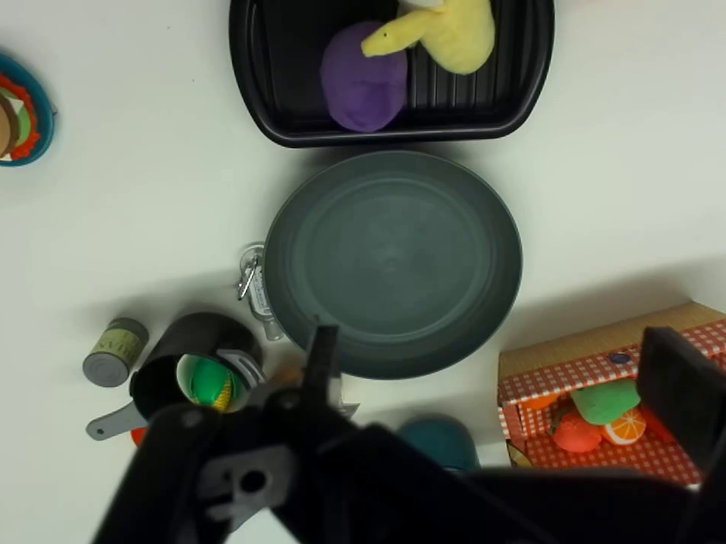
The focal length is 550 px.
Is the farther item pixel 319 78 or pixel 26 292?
pixel 26 292

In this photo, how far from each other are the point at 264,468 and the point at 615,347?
53.5cm

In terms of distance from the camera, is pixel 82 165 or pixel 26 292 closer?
pixel 82 165

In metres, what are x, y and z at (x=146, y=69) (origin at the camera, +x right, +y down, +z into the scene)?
(-0.182, -0.170, 0.473)

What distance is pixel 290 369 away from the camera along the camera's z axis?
625 millimetres

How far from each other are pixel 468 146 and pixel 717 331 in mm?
306

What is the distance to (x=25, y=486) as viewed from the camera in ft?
2.339

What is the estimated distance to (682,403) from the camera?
133 mm

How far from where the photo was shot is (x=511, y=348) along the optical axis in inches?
24.62

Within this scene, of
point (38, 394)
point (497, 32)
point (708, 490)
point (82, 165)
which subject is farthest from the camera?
point (38, 394)

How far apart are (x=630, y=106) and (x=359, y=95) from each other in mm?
255

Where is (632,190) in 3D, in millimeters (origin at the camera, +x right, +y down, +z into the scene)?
(264, -80, 535)

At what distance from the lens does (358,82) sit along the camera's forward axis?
1.378 feet

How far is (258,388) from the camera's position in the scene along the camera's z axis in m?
0.526

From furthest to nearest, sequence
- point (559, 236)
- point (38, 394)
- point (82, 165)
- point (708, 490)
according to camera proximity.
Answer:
point (38, 394) > point (559, 236) > point (82, 165) > point (708, 490)

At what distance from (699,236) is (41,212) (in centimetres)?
65.1

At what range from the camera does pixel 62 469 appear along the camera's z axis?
699 mm

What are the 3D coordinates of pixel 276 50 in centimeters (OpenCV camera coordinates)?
(-7.2, -18.6, 46.8)

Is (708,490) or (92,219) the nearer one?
(708,490)

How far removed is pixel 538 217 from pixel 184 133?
34.4cm

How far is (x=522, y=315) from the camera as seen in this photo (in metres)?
0.604

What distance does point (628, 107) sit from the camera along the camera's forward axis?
0.496 metres

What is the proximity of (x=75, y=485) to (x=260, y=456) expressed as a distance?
2.390 feet
